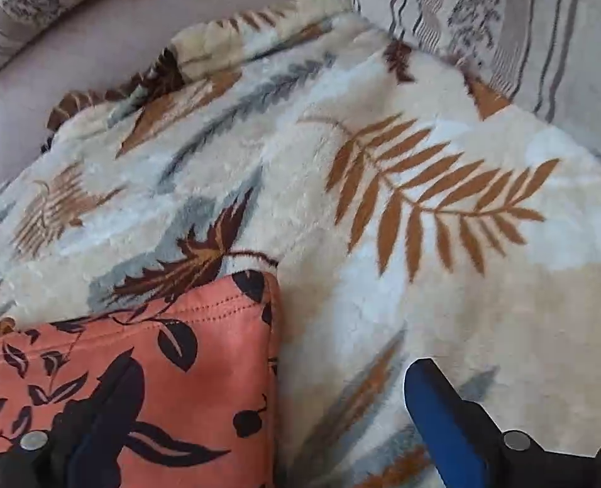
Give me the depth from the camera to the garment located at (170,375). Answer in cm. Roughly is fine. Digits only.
15

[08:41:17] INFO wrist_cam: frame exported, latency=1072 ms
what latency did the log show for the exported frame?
1072 ms

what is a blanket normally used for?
it's normally used to keep someone warm, like in bed or on a sofa.

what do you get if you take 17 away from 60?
60 minus 17 is 43.

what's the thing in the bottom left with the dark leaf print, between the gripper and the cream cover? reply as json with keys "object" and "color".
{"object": "piece of fabric", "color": "orange"}

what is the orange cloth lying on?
it's lying on a cream blanket with a leaf pattern.

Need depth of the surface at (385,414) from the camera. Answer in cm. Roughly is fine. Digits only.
14

